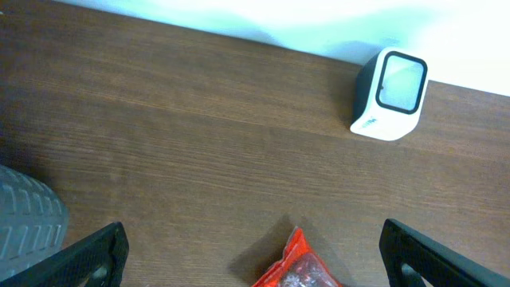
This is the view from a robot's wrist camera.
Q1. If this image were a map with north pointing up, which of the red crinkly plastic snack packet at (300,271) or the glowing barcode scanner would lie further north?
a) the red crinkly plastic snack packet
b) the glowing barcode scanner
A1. b

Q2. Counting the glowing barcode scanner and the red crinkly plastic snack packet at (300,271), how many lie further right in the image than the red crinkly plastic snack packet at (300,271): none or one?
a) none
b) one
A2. b

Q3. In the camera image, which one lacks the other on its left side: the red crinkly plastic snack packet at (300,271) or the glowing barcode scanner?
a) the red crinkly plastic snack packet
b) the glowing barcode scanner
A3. a

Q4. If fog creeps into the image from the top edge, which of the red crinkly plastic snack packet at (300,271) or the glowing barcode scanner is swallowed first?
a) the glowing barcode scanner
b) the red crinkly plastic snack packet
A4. a

